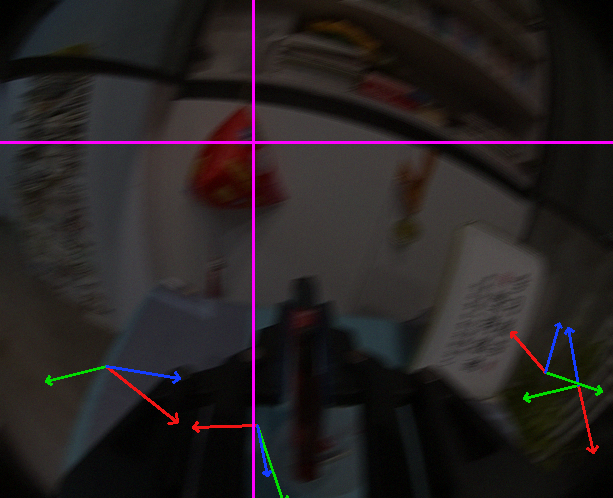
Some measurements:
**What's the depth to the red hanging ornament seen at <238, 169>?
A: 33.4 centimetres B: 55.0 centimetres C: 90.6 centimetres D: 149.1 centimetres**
A

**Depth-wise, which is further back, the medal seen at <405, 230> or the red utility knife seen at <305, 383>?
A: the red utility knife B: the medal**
B

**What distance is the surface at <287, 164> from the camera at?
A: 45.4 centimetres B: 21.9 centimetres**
A

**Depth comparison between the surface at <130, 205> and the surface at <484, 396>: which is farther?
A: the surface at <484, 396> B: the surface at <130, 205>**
B

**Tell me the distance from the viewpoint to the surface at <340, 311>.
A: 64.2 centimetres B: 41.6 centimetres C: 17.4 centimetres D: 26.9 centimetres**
A

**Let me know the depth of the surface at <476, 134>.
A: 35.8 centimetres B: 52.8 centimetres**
B

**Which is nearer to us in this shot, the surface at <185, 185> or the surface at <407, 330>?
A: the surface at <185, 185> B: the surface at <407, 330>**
B

